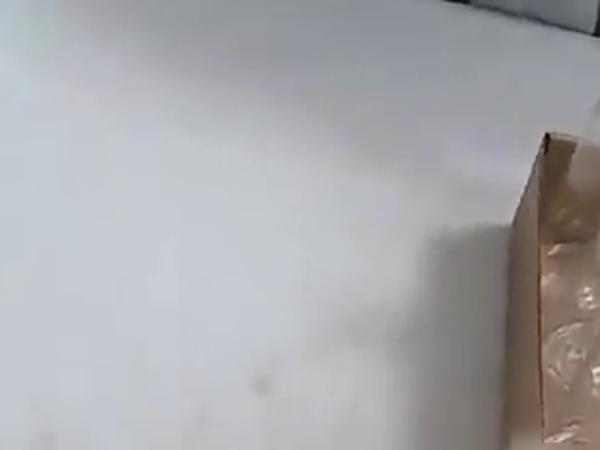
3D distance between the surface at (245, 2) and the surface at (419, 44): 0.094 metres
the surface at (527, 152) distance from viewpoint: 0.412 metres
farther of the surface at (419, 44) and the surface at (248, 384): The surface at (419, 44)
